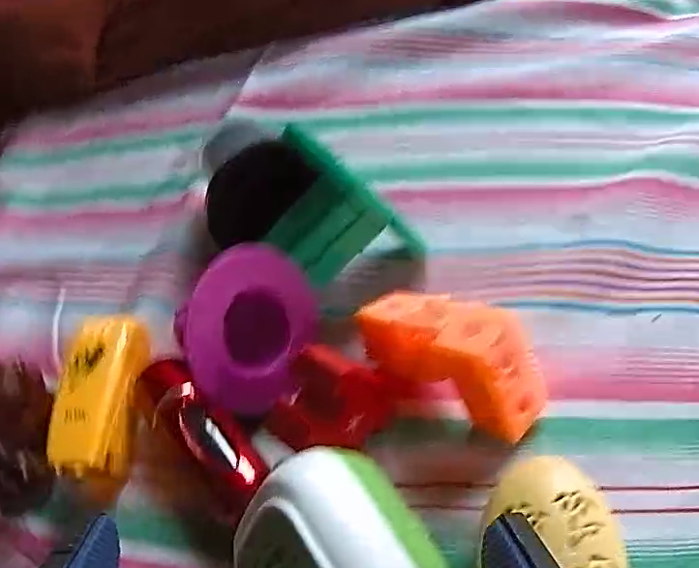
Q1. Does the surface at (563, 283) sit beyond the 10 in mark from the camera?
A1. nope

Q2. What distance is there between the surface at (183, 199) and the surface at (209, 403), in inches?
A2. 5.5

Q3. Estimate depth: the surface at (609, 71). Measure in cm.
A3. 30.4

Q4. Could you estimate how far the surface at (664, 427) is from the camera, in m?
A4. 0.175

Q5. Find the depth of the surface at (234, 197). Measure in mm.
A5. 236

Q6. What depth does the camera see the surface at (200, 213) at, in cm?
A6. 28.3

